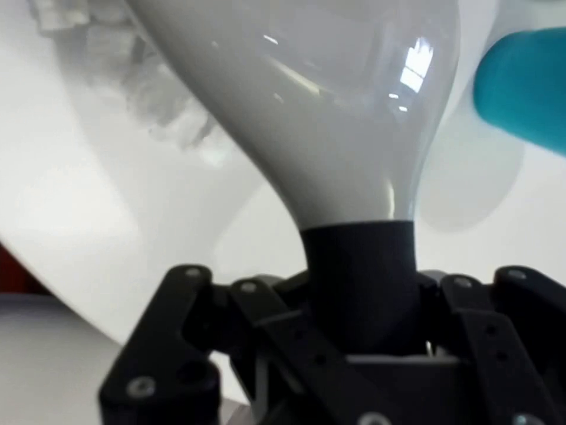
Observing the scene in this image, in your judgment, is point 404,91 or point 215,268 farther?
point 215,268

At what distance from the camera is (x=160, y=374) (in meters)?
0.087

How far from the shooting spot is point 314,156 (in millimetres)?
123

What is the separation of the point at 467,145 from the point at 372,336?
253 millimetres

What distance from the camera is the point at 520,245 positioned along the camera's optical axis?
1.334 feet

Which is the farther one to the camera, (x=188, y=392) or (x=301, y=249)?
(x=301, y=249)

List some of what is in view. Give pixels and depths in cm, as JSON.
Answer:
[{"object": "teal cup", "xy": [556, 98], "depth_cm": 25.8}, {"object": "brush", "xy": [343, 124], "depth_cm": 12.3}, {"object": "light grey chair", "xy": [6, 359], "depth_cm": 51.0}, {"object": "white table", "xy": [42, 170], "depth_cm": 21.2}]

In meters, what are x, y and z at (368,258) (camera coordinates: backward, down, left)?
(-0.125, 0.013, -0.024)

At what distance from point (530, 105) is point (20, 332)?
1.879 ft

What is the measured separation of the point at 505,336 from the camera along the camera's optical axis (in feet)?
0.312

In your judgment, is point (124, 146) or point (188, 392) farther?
point (124, 146)

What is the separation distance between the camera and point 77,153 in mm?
216

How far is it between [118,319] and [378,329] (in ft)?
0.650

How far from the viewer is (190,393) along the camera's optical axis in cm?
8.3

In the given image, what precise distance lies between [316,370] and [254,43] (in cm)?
8.4

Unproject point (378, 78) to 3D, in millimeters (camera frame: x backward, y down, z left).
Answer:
(-125, -38, -27)

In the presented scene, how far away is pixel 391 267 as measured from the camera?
12.7 cm

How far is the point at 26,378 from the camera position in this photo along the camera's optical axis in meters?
0.525
